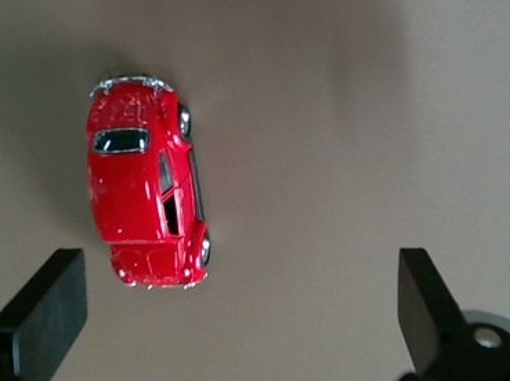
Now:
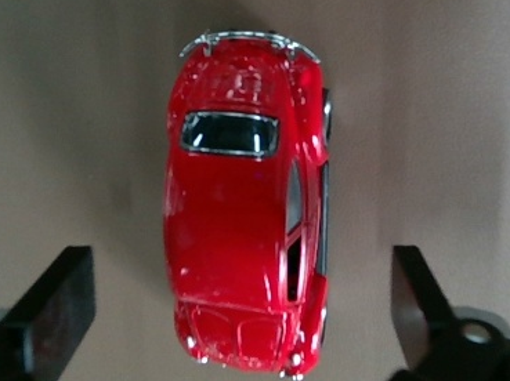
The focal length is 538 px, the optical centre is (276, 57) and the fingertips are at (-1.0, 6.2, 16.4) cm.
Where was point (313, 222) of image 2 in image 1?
[183, 186]
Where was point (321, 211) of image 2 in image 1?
[192, 179]
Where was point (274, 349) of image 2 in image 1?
[175, 270]
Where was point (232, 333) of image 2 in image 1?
[144, 261]
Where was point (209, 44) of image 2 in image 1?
[106, 87]
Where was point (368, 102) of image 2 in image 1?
[211, 109]
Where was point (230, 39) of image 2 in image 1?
[119, 83]
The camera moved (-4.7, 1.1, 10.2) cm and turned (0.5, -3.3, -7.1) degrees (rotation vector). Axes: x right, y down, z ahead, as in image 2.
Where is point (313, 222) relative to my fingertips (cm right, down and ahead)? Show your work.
Match in image 1: (183, 186)
Lens distortion: small
Corrected for the turn = (183, 186) rotated by (-0.5, 3.3, 7.1) degrees = (199, 179)
Parallax in x = 199 - 313 = -114 px
Pixels from centre = 199 - 276 = -77 px
Depth = (focal length × move right - pixels from centre × move ahead) / parallax = (538 × (-4.7) - (-77) × 10.2) / (-114) = (-2528.6 - (-785.4)) / (-114) = -1743.2 / (-114) = 15.3 cm
Right of the camera = (x - centre x) × depth / focal length = (313 - 276) × 15.3 / 538 = 1.1 cm
Down from the camera = (y - centre y) × depth / focal length = (222 - 57) × 15.3 / 538 = 4.7 cm
Offset = (right, down, depth) - fingertips = (1.1, 4.7, 15.3) - (-1.0, 6.2, 16.4) = (2.1, -1.5, -1.1) cm
Between the fingers? maybe
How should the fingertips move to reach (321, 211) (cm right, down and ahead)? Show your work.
Match in image 1: (192, 179)
Lens distortion: small
Corrected for the turn = (192, 179) rotated by (-0.5, 3.3, 7.1) degrees = (209, 174)
Parallax in x = 209 - 321 = -112 px
Pixels from centre = 209 - 276 = -67 px
Depth = (focal length × move right - pixels from centre × move ahead) / parallax = (538 × (-4.7) - (-67) × 10.2) / (-112) = (-2528.6 - (-683.4)) / (-112) = -1845.2 / (-112) = 16.5 cm
Right of the camera = (x - centre x) × depth / focal length = (321 - 276) × 16.5 / 538 = 1.4 cm
Down from the camera = (y - centre y) × depth / focal length = (211 - 57) × 16.5 / 538 = 4.7 cm
Offset = (right, down, depth) - fingertips = (1.4, 4.7, 16.5) - (-1.0, 6.2, 16.4) = (2.4, -1.5, 0.1) cm
Between the fingers? maybe
